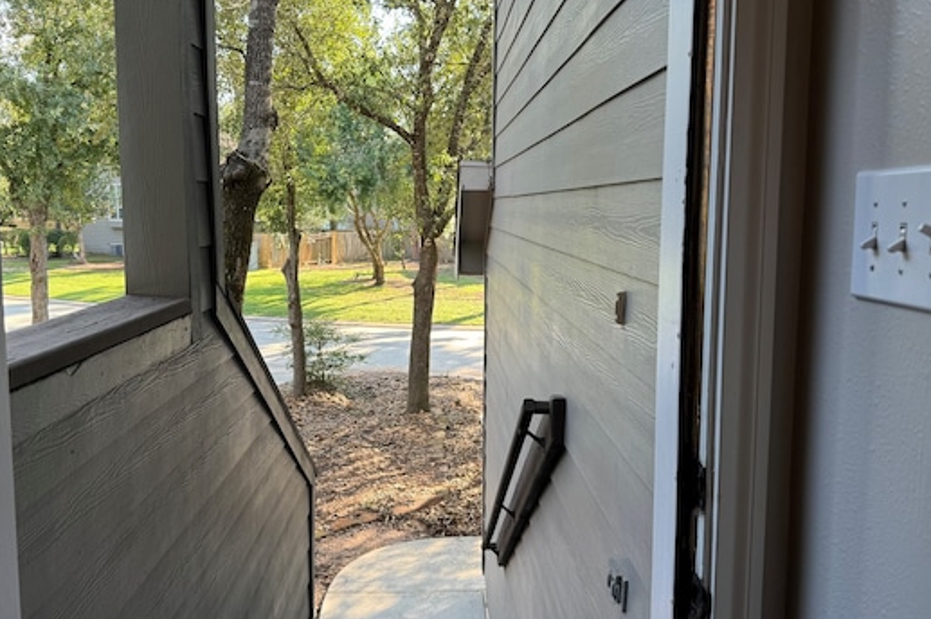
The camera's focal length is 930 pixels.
The white switch plate is how far from the camera in inches? Depth: 29.7 inches.
